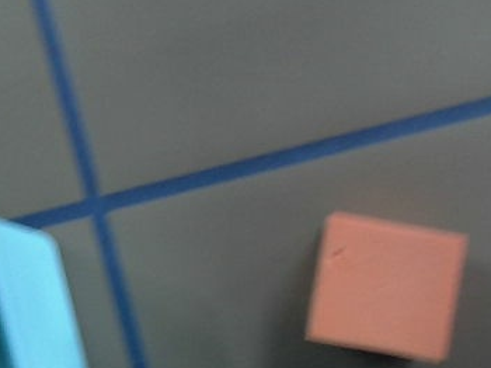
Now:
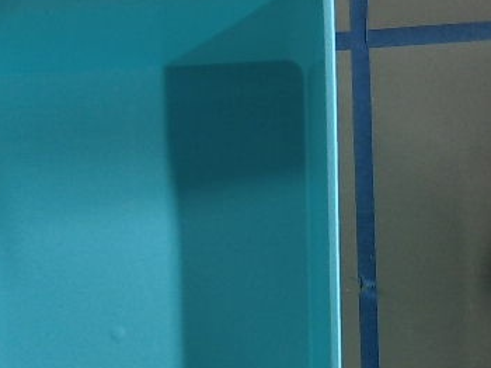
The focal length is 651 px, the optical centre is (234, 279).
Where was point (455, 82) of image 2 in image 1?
[192, 228]
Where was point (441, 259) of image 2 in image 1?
out of view
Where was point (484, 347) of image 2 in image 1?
out of view
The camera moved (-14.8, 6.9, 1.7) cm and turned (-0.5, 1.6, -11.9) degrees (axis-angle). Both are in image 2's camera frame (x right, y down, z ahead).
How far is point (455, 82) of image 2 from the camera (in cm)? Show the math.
Match in image 1: (192, 228)
Lens distortion: small
Without the rotation = (192, 228) rotated by (0.5, -1.6, 11.9) degrees = (186, 213)
Parallax in x = 186 - 455 = -269 px
Pixels from centre = 186 - 234 = -48 px
Depth = (focal length · move right - pixels from centre · move ahead) / parallax = (651 · (-14.8) - (-48) · 1.7) / (-269) = (-9634.8 - (-81.6)) / (-269) = -9553.2 / (-269) = 35.5 cm
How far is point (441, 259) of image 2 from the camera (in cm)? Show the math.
Match in image 1: out of view, so can't triangulate
Estimated depth ≈ 36.1 cm
